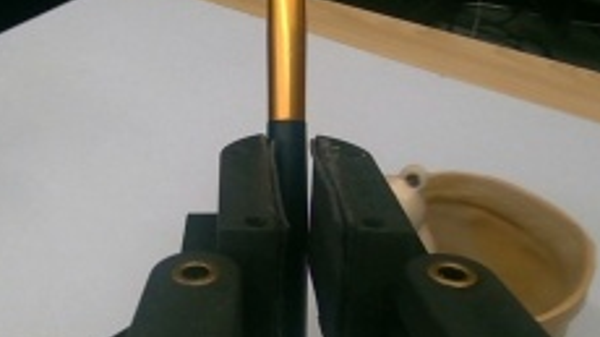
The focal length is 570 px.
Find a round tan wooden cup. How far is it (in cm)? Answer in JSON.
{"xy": [525, 244], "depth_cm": 22.9}
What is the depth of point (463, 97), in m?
0.406
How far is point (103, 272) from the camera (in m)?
0.318
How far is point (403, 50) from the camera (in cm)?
50.1
